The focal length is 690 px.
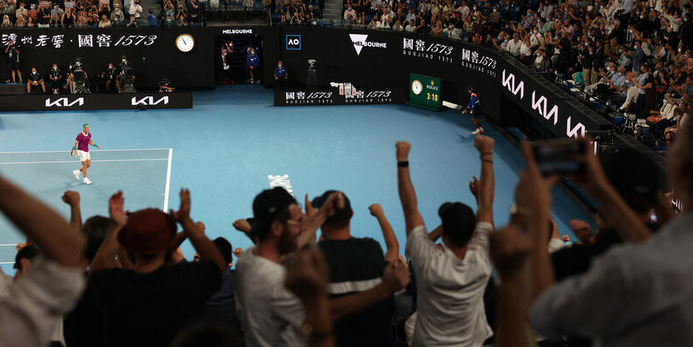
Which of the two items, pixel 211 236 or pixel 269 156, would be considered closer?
pixel 211 236

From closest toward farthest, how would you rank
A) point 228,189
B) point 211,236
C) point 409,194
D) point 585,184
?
1. point 585,184
2. point 409,194
3. point 211,236
4. point 228,189

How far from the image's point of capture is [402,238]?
16.3 m

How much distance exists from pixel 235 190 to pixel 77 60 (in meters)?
14.6

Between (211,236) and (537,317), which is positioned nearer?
(537,317)

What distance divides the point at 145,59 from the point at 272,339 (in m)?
29.6

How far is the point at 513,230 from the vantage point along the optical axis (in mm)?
2548

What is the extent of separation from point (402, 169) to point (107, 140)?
839 inches

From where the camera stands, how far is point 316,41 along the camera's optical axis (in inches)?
1269

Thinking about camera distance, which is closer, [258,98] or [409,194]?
[409,194]

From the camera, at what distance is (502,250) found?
2.53 metres

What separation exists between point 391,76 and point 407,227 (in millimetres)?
26681

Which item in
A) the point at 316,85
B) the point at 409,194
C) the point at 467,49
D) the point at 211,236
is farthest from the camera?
the point at 316,85

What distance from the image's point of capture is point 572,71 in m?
23.0

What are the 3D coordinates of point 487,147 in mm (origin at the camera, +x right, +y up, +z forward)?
(980, 184, 4819)

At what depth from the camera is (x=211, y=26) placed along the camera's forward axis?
32.0 metres

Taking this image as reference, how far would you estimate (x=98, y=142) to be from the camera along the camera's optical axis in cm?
2410

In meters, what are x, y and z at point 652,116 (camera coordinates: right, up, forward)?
(7.80, 1.45, 17.56)

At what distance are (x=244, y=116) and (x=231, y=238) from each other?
494 inches

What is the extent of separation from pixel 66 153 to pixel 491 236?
22.3m

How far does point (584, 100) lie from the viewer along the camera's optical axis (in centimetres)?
1861

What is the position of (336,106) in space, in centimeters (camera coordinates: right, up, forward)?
(-45, 291, 3000)

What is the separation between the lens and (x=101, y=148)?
2334 centimetres
